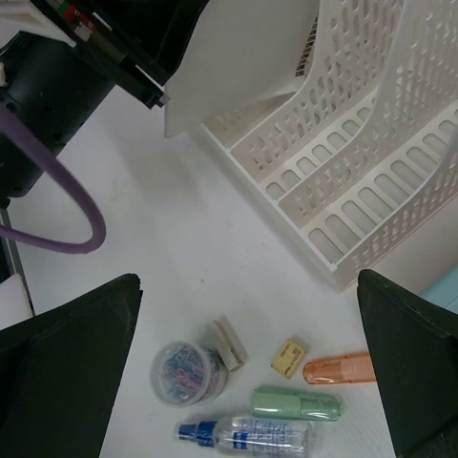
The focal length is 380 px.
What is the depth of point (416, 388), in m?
0.10
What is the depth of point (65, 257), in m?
0.50
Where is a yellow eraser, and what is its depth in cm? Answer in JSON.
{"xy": [292, 353], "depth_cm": 36.5}
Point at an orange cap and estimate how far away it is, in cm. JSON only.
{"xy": [351, 367], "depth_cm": 34.4}
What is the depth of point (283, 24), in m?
0.34
